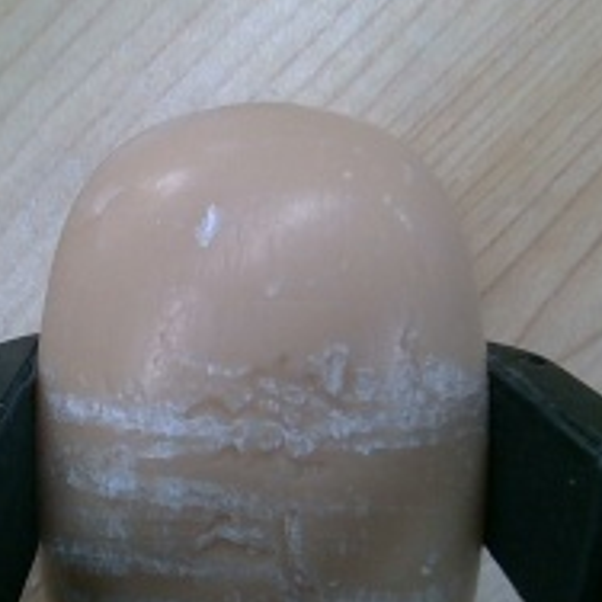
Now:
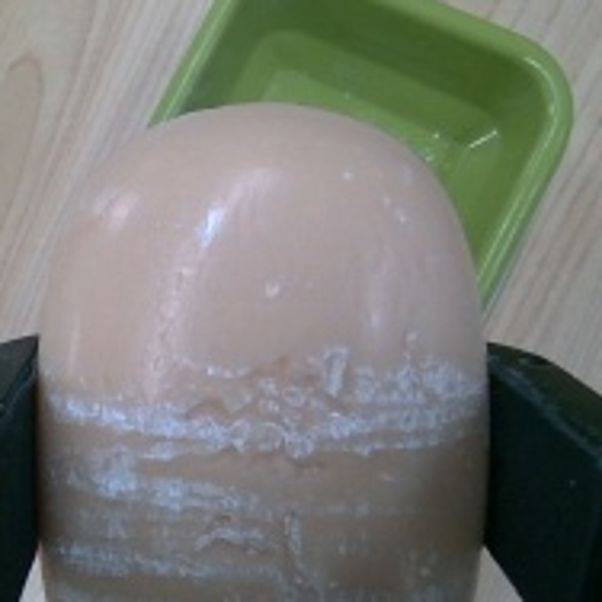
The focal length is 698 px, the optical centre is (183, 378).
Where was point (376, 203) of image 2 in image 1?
moved
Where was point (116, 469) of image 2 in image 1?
moved
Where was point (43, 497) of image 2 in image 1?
on the gripper
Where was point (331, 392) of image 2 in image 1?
moved
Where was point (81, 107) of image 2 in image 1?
out of view
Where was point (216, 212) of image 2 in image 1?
moved
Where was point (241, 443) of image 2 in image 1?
moved
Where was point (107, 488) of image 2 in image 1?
moved
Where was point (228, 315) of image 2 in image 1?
moved
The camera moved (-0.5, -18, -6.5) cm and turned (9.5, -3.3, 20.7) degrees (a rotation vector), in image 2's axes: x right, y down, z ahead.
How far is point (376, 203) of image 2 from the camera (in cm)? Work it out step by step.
In image 1: it moved, so can't triangulate
Estimated depth ≈ 7.5 cm
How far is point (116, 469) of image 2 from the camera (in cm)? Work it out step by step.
In image 1: it moved, so can't triangulate
Estimated depth ≈ 7.3 cm
